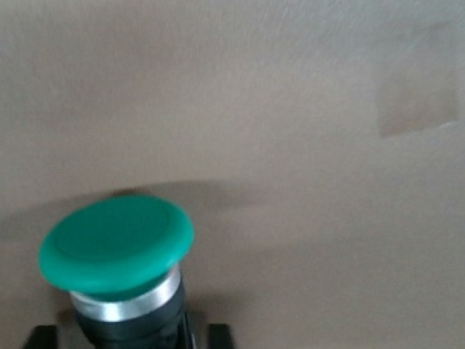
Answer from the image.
To fit around the green-capped button at (113,247), the fingers should spread 3.7 cm.
